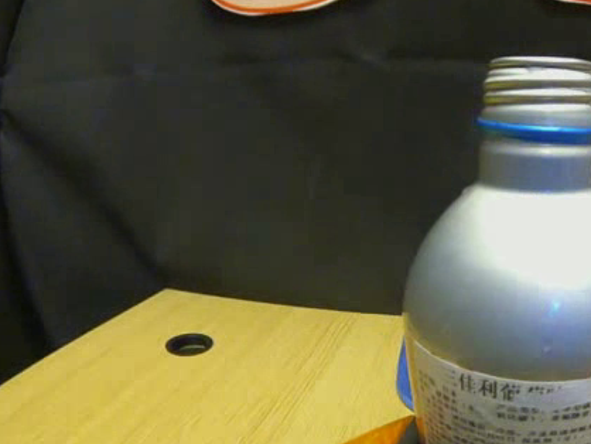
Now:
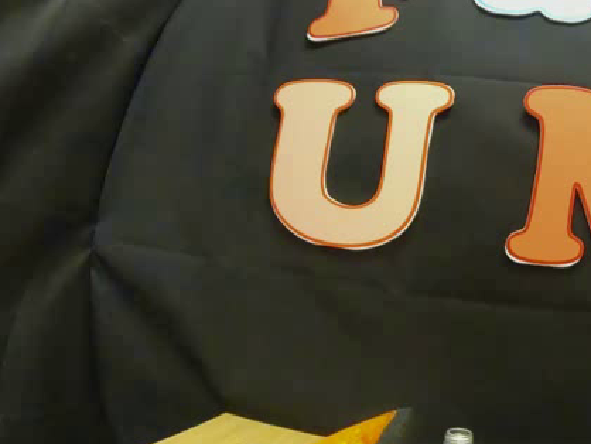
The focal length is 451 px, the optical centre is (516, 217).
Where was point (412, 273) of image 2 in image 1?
[395, 34]
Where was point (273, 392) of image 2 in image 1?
[214, 245]
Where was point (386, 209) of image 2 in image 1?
out of view
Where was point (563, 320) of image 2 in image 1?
out of view
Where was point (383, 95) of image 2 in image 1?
out of view
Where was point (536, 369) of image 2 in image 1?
hidden
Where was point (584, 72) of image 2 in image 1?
out of view
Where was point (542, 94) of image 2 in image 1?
out of view
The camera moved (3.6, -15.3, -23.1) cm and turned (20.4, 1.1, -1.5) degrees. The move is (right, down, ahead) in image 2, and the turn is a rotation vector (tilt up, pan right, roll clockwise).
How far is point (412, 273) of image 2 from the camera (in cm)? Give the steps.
In image 1: (395, 34)
Lens distortion: too large to triangulate
Estimated depth ≈ 68.4 cm
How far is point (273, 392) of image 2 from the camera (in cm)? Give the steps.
In image 1: (214, 245)
Lens distortion: too large to triangulate
Estimated depth ≈ 65.5 cm
